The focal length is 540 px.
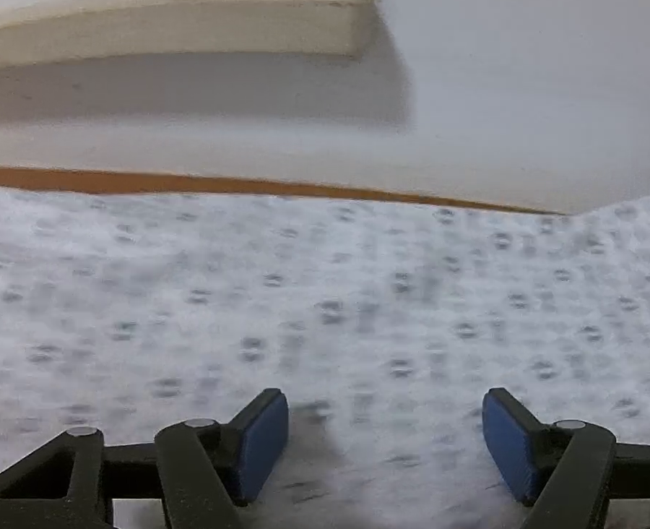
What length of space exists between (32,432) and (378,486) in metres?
0.113

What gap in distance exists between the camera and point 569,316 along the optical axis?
0.656 ft

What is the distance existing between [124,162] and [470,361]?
0.858ft

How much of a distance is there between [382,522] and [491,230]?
16.0 centimetres

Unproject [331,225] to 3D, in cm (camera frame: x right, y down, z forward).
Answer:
(0.3, -1.9, 26.0)

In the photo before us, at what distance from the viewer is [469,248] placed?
0.788 feet

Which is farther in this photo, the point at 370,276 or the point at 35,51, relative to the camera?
the point at 35,51

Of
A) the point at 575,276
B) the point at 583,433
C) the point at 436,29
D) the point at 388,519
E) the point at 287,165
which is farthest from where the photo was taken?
the point at 287,165

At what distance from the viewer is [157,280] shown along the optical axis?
22.4cm

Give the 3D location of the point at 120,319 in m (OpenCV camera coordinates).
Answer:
(-0.081, 0.021, 0.202)

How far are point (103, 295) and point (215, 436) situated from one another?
136mm

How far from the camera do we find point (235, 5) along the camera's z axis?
9.34 inches

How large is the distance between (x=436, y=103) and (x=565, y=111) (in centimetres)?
7.0

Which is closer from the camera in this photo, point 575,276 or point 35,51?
point 575,276

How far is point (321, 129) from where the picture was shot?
299 mm

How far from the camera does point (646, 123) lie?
9.84 inches

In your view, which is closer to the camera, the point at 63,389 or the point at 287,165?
the point at 63,389

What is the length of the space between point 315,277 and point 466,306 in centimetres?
6.3

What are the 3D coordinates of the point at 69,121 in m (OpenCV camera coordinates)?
(-0.177, -0.097, 0.333)

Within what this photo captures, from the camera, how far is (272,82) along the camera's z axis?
291 mm

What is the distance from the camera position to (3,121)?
0.345 m

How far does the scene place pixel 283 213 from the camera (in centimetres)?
27.0

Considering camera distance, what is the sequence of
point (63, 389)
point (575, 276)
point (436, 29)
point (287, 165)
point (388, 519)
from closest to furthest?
point (388, 519), point (63, 389), point (575, 276), point (436, 29), point (287, 165)
